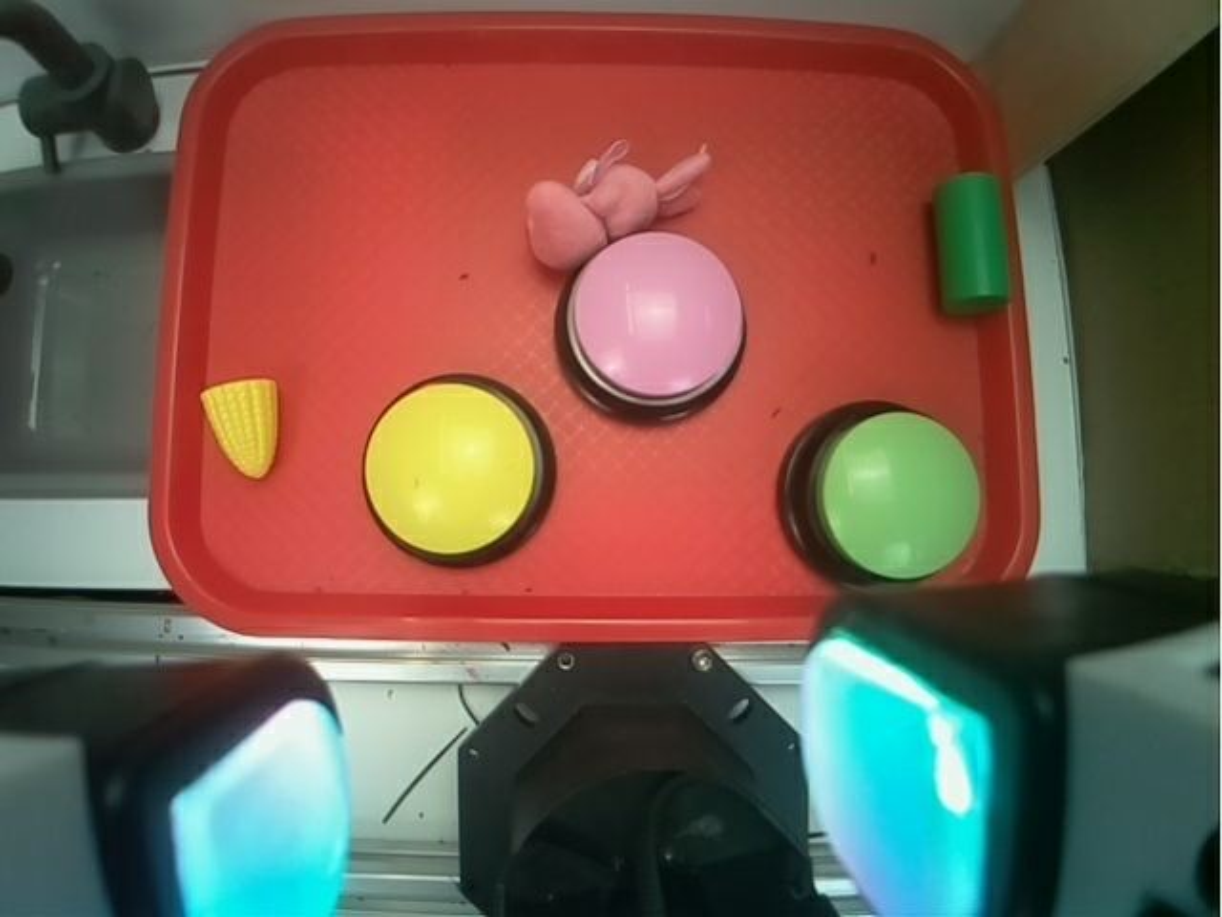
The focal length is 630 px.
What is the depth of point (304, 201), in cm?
29.7
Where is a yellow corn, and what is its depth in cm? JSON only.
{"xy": [241, 423], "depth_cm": 26.5}
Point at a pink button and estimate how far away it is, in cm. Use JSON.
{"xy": [655, 319], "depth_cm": 26.0}
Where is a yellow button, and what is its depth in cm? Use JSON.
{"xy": [459, 472], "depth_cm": 25.1}
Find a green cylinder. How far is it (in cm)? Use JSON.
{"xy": [969, 243], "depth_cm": 27.9}
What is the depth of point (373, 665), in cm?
28.5
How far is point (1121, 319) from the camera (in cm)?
28.1
